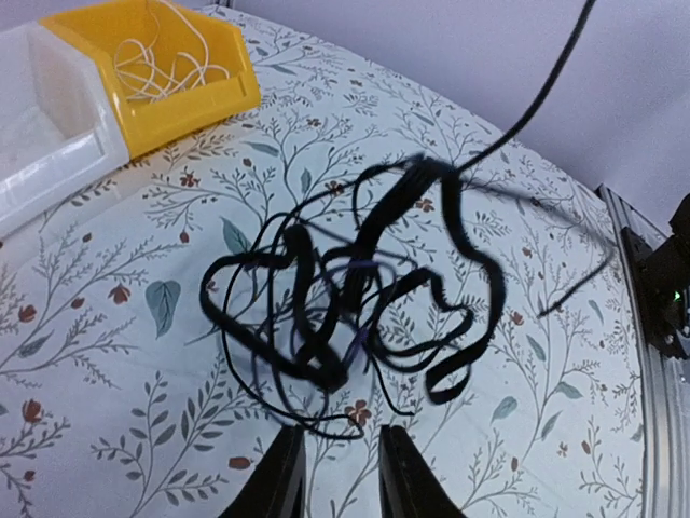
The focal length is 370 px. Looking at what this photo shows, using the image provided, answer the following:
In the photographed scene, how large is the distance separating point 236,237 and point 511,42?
18.65 inches

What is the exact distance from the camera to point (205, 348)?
168 mm

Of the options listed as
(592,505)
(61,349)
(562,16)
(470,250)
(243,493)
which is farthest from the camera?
(562,16)

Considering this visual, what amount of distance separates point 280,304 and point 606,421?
9.87 inches

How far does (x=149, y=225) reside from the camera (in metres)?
0.202

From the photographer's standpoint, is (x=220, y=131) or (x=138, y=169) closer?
(x=138, y=169)

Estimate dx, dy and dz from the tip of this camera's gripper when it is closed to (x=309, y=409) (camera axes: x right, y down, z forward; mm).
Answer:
(-16, 23, 71)

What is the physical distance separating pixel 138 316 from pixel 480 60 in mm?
532

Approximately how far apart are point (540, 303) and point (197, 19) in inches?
14.24

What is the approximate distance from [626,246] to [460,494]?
403 millimetres

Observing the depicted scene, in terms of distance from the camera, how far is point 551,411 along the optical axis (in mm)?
201

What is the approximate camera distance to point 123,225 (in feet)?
0.640

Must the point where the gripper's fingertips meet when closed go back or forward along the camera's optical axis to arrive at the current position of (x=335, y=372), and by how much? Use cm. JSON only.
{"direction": "forward", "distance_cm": 8.7}

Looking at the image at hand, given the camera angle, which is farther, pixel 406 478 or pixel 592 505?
pixel 592 505

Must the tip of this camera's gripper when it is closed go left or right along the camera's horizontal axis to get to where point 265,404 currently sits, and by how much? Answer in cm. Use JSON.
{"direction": "left", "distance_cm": 3.6}

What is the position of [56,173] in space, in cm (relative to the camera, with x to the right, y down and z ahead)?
(-15.8, -4.5, 15.8)

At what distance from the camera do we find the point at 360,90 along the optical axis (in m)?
0.399

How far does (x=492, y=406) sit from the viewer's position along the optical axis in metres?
0.193

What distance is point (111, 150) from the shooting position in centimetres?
18.1

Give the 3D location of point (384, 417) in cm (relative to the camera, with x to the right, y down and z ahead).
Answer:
(2.2, 8.2, 17.3)

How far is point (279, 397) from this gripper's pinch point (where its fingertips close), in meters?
0.078

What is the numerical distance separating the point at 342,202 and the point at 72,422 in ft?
0.714

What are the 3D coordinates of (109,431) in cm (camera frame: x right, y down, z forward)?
(-10.3, 7.8, 12.7)

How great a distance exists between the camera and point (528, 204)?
0.352 metres

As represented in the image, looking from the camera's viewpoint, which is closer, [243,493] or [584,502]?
[243,493]

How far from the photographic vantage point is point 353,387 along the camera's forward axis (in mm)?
178

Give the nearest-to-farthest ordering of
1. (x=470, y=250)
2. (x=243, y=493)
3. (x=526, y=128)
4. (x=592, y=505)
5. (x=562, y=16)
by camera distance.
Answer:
(x=243, y=493) < (x=592, y=505) < (x=470, y=250) < (x=562, y=16) < (x=526, y=128)
